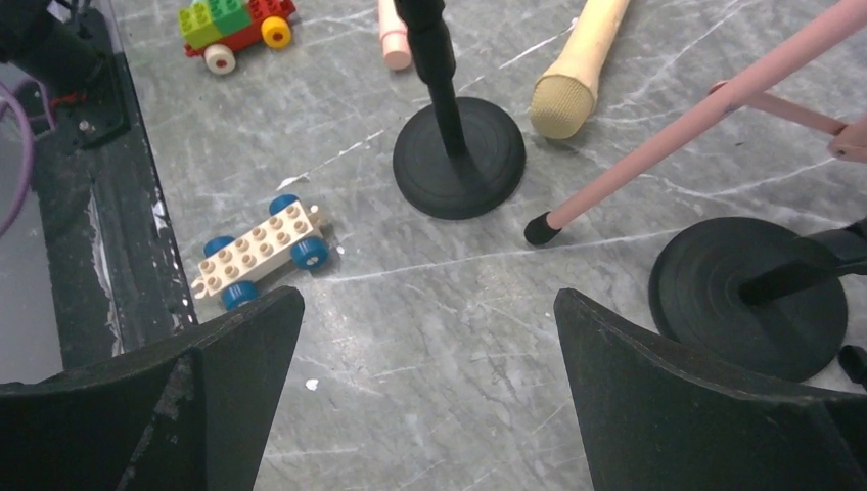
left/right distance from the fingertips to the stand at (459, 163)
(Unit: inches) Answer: 0.8 inches right.
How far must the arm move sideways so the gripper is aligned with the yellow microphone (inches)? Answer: 3.9 inches right.
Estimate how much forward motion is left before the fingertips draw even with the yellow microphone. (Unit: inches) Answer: 8.6 inches.
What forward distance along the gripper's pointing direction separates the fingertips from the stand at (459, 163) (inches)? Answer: 7.8 inches.
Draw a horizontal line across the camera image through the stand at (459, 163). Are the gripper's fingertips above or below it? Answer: Below.
